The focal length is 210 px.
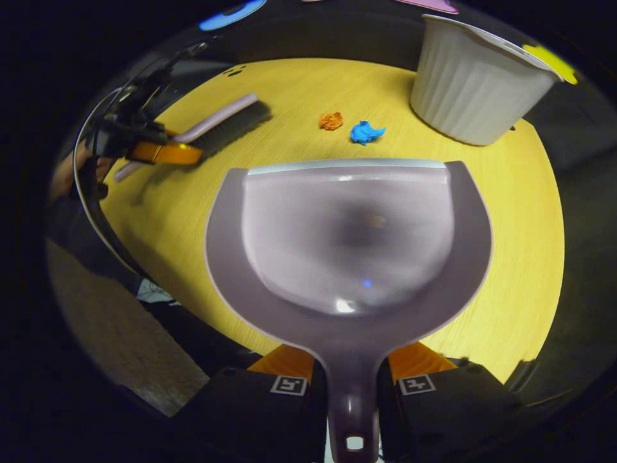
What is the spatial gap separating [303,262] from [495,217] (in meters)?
0.248

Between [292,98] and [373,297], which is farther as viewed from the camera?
[292,98]

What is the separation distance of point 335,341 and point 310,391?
49 mm

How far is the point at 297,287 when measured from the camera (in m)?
0.158

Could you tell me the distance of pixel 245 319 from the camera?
114mm

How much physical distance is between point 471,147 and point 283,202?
0.303 metres

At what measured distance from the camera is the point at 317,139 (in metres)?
0.269

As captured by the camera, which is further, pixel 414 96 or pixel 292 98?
pixel 292 98

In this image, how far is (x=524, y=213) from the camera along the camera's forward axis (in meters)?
0.172

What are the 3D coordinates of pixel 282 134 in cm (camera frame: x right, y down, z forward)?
(-4.7, -16.9, 28.5)

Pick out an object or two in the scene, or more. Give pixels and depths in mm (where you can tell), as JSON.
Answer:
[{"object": "dustpan", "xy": [349, 257], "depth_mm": 156}, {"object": "bin", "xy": [477, 83]}]

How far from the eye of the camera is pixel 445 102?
0.180m

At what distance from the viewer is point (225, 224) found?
166mm

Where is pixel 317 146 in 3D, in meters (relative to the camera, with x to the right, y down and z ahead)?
(0.007, -0.134, 0.264)

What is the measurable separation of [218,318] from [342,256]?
0.176 meters

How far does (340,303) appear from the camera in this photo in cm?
14.6

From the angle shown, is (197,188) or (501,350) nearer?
(501,350)

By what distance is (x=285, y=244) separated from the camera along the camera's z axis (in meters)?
0.170
